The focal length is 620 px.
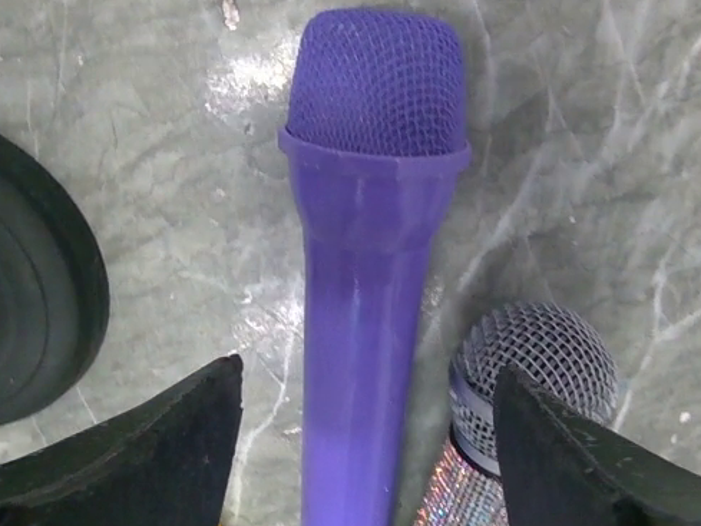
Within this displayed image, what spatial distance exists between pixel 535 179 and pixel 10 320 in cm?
17.1

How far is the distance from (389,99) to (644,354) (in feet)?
0.441

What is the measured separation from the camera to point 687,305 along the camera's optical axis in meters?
0.201

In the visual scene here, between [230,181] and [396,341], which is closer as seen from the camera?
[396,341]

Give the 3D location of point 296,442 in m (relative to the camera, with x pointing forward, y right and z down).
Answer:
(0.231, -0.020, 0.067)

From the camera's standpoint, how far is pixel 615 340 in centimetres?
20.7

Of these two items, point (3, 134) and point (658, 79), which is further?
point (3, 134)

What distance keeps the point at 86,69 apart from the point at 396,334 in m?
0.119

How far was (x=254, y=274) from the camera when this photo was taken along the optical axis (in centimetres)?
20.8

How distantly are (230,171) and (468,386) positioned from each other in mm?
98

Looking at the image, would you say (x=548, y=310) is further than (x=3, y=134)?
No

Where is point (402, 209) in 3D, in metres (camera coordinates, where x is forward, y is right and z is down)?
(0.151, 0.013, -0.013)

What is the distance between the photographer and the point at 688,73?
176 mm

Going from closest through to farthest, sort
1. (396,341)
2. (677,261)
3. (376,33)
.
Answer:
(376,33), (396,341), (677,261)

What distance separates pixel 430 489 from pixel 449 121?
12.1 centimetres

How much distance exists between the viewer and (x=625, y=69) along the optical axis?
0.177m

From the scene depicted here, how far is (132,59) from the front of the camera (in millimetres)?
188

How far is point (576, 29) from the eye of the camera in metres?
0.175

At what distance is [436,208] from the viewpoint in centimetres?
15.7

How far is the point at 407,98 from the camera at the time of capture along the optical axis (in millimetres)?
141

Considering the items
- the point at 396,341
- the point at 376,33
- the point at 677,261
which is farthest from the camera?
the point at 677,261

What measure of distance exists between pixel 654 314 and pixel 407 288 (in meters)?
0.094

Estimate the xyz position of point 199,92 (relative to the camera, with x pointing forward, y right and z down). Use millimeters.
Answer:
(189, -44, -50)
